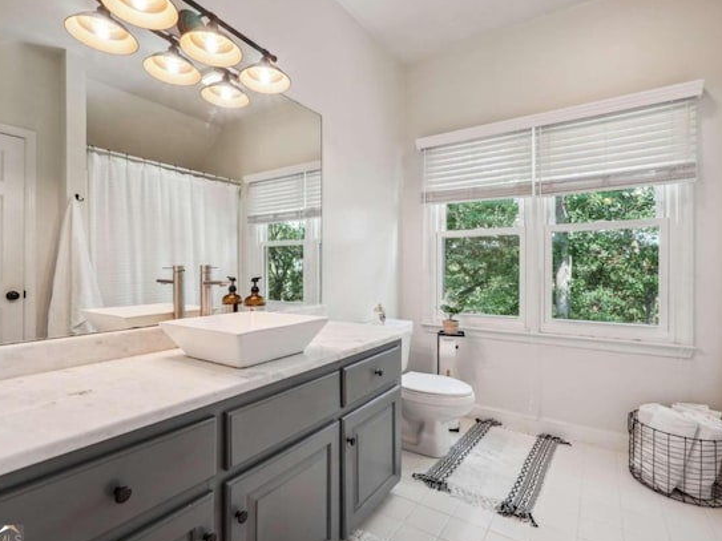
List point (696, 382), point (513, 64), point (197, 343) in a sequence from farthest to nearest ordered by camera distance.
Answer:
point (513, 64), point (696, 382), point (197, 343)

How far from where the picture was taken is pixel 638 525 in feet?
5.56

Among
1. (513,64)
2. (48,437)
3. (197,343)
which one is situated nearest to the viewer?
(48,437)

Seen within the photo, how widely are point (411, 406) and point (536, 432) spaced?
39.7 inches

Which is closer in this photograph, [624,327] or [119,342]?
[119,342]

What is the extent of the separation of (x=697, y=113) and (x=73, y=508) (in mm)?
3117

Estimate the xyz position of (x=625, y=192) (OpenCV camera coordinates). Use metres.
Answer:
(1.67, -0.49, 2.40)

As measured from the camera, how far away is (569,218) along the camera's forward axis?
101 inches

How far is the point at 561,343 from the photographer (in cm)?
256

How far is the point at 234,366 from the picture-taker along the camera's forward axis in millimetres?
1194

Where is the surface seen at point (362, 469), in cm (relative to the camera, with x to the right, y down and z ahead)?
(1, 82, 158)

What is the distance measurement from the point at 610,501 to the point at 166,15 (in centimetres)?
287

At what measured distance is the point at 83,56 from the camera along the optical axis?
4.24 feet

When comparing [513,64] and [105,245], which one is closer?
[105,245]

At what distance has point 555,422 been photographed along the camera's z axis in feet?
8.43

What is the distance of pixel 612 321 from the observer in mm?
2463

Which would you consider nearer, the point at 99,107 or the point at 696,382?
the point at 99,107

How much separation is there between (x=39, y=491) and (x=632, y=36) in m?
3.30

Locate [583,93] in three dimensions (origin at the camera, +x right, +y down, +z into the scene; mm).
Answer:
(1434, -1140, 2463)

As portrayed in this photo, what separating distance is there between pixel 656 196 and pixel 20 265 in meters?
3.08

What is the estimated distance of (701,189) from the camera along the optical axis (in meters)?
2.16

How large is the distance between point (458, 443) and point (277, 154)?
2.07m

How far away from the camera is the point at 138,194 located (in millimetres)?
1475
